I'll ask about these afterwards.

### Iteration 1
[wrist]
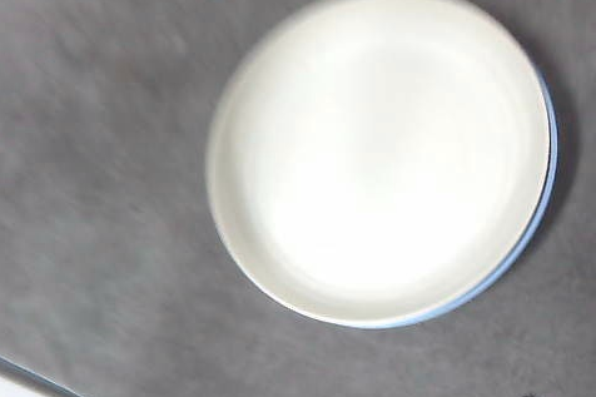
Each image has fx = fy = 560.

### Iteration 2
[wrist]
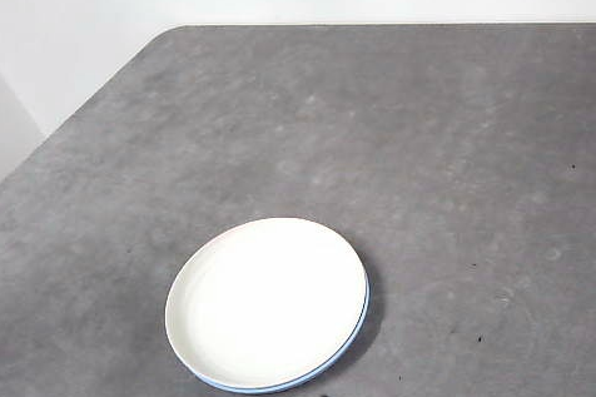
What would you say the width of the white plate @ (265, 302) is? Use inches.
Maybe 7.9 in.
